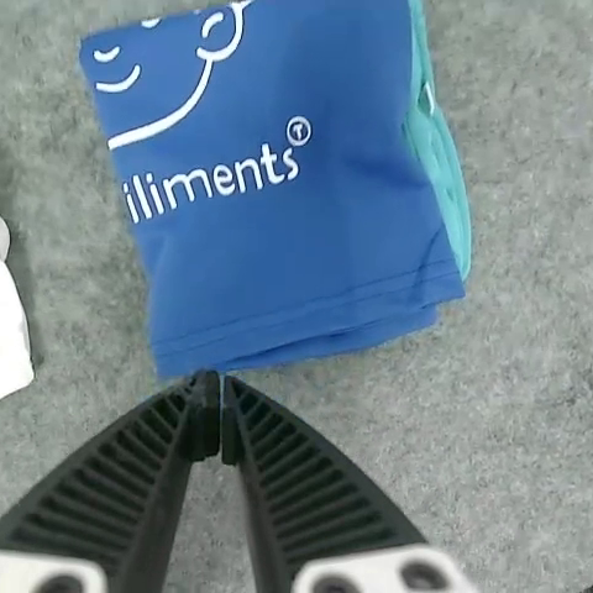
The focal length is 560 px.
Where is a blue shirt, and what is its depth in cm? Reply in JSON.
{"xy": [279, 197], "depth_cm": 26.0}
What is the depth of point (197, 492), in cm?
28.9
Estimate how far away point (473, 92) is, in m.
0.31
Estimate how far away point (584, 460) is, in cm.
30.8
